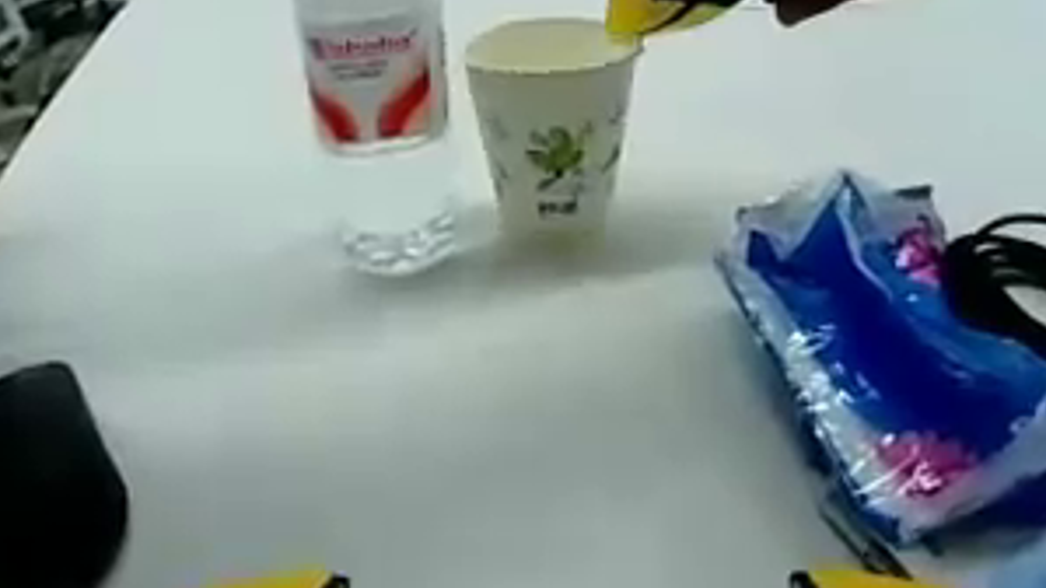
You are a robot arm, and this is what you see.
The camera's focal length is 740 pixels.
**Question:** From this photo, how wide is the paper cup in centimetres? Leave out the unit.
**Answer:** 5.6

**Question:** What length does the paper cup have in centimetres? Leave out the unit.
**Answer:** 9.3

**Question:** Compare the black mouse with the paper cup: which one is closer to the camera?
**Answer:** black mouse

